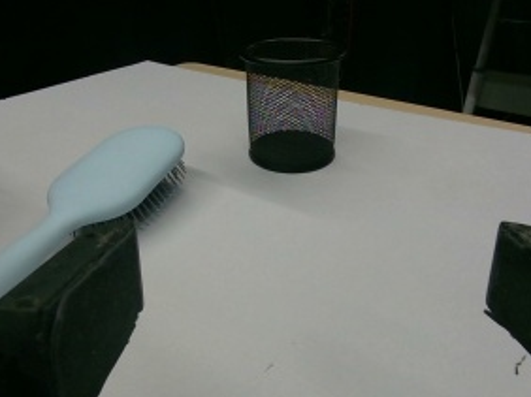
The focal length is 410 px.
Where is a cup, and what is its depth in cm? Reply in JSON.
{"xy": [290, 63], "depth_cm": 30.7}
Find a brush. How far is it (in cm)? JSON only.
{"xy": [119, 183], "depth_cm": 27.8}
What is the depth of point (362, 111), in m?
0.491
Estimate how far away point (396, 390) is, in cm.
19.2
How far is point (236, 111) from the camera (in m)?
0.495
